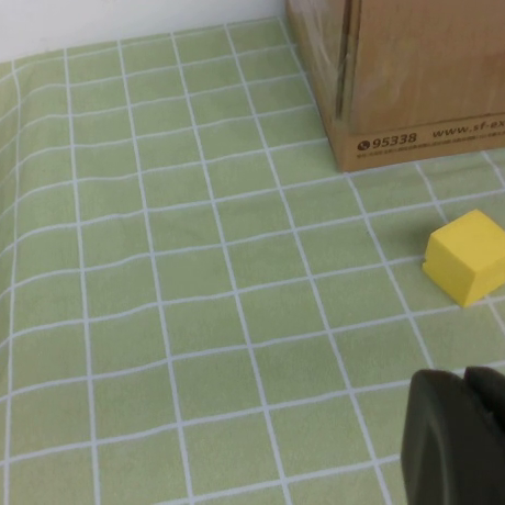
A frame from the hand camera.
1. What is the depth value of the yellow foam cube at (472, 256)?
Roughly 14.9 inches
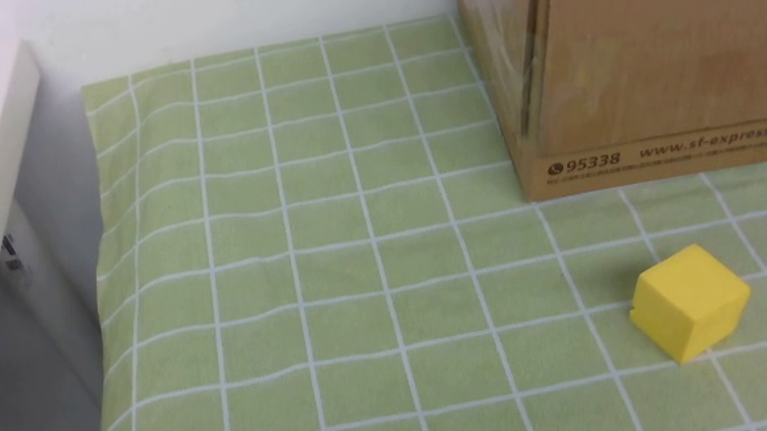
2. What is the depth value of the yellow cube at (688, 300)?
Roughly 14.8 inches
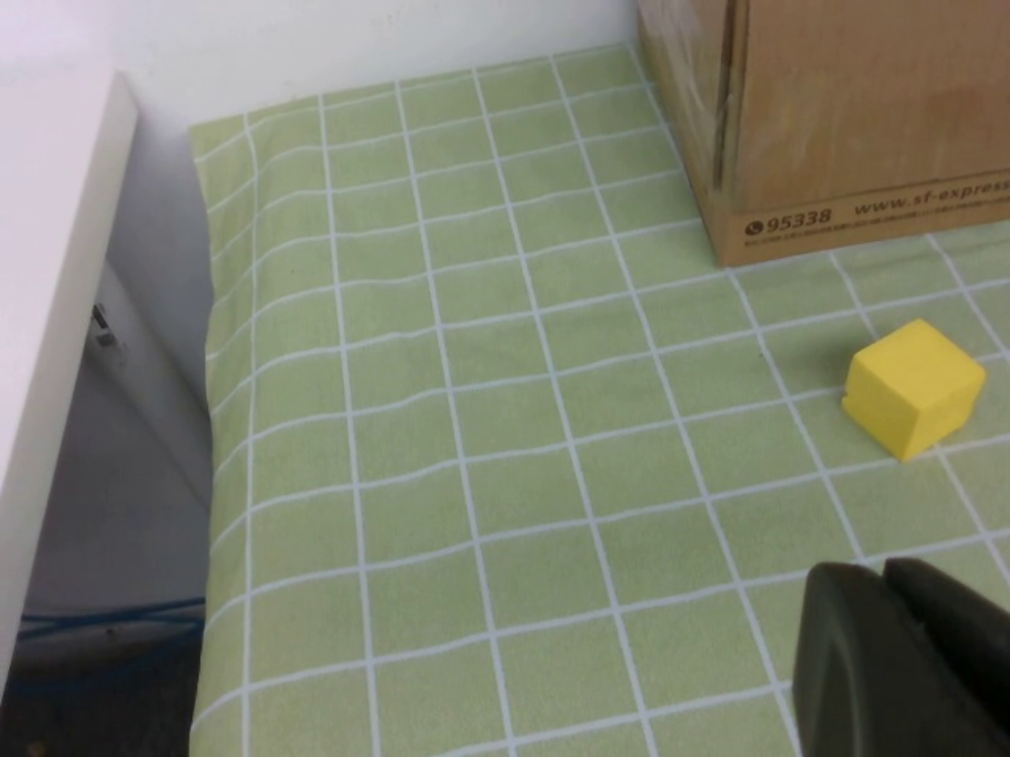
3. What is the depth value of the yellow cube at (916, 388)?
Roughly 14.7 inches
